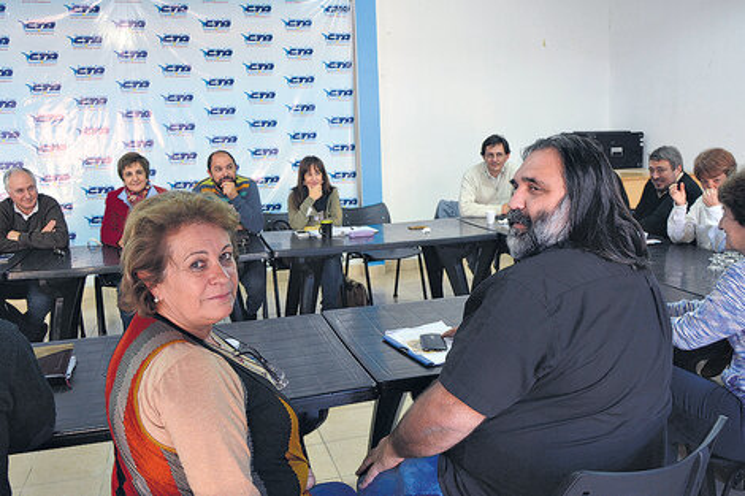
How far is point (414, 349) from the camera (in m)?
1.979
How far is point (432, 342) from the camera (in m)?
1.928
